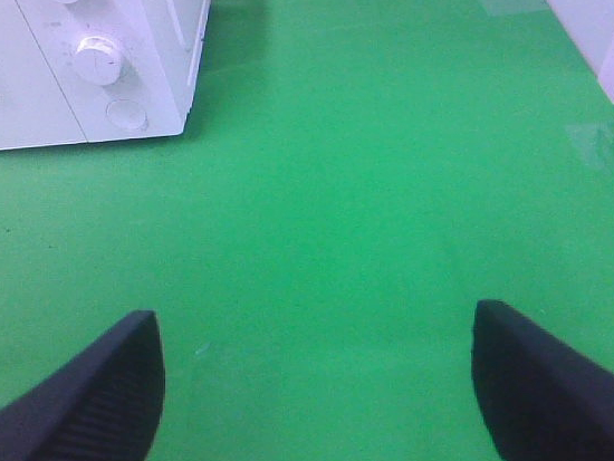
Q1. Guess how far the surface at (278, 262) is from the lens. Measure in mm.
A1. 445 mm.

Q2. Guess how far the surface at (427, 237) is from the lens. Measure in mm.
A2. 458 mm.

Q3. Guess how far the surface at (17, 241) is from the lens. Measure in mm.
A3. 468 mm.

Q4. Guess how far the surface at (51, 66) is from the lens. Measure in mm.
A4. 461 mm.

